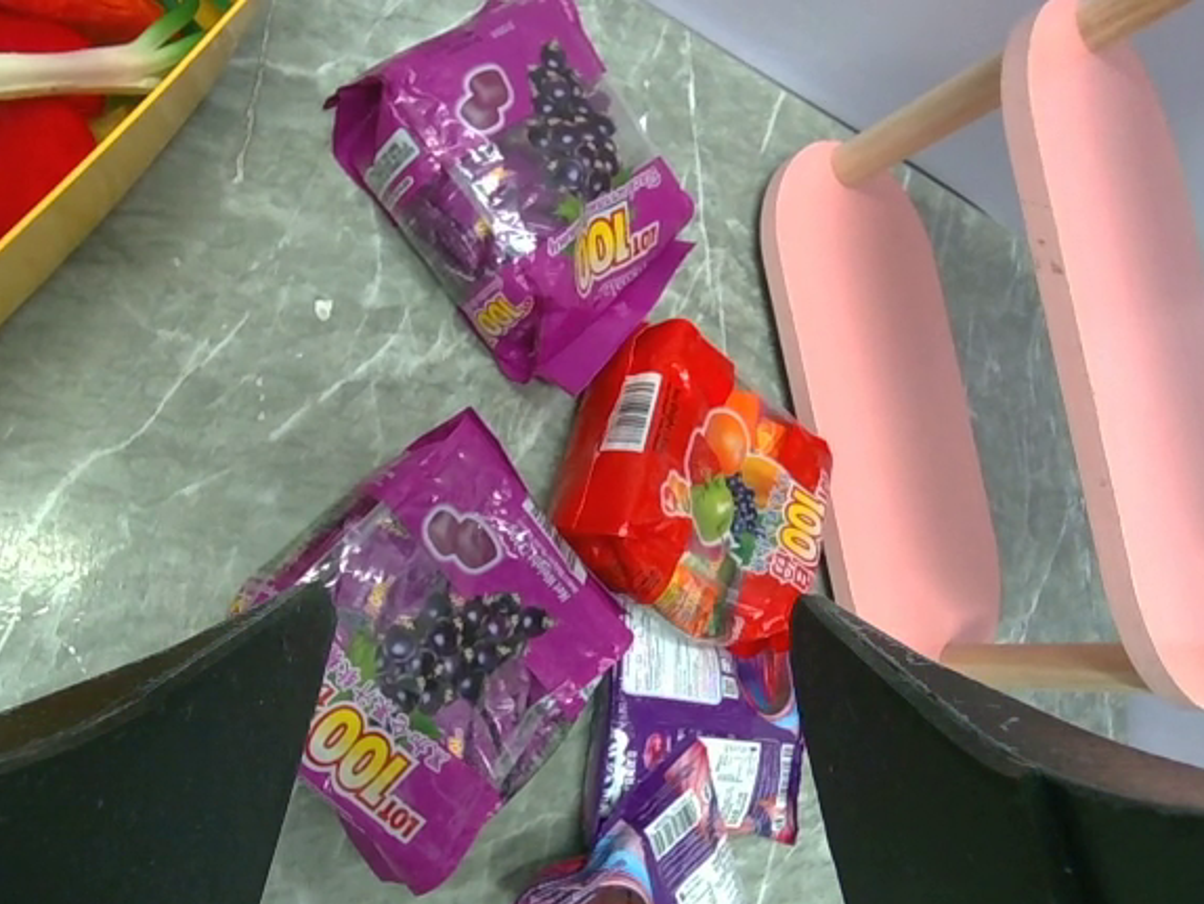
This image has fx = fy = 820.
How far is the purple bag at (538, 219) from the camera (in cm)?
37.7
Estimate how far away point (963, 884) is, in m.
0.080
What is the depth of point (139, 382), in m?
0.339
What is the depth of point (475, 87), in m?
0.365
